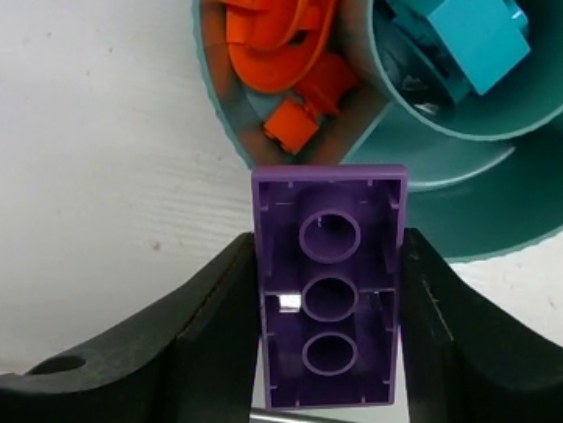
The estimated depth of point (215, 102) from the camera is 17.2 cm.
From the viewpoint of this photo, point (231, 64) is 22.8 cm away.
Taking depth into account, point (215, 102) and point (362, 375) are 8.2 cm apart.
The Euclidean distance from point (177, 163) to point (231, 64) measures 6.3 cm.
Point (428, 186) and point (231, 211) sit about 8.8 cm from each other.
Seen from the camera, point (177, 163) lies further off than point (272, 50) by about 7.0 cm.
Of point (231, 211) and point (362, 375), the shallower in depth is point (362, 375).
